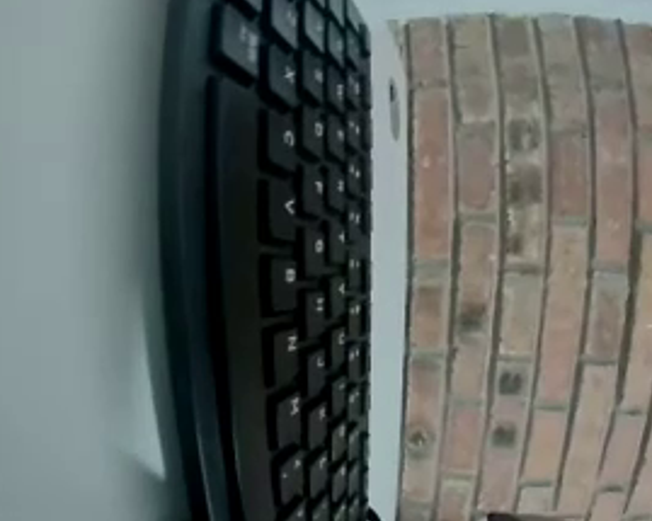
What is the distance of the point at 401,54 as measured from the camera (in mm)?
521

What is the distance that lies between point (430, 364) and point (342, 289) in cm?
42.0

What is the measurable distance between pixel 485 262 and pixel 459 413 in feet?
0.72

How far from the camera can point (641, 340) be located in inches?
15.78

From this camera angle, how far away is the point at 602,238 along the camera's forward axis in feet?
1.40

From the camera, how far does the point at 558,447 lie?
426 mm

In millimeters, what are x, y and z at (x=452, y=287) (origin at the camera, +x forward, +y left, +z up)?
(490, -173, -33)

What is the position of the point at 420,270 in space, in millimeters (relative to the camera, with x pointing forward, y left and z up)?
(504, -131, -11)

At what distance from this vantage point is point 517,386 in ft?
1.49

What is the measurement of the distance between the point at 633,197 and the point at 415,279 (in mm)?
324

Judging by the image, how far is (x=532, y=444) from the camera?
1.443 ft

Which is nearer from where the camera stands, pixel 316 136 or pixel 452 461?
pixel 316 136

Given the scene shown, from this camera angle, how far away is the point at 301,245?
0.353 ft

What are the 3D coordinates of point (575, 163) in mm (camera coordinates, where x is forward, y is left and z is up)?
(442, -327, 144)

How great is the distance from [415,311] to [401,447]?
214 mm

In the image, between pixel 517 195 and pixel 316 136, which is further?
pixel 517 195

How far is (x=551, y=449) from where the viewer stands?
0.43 m

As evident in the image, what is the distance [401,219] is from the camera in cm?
47.0

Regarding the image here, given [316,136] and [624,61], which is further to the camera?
[624,61]

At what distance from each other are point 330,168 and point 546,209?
0.44 metres

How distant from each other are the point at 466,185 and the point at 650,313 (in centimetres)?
31.1
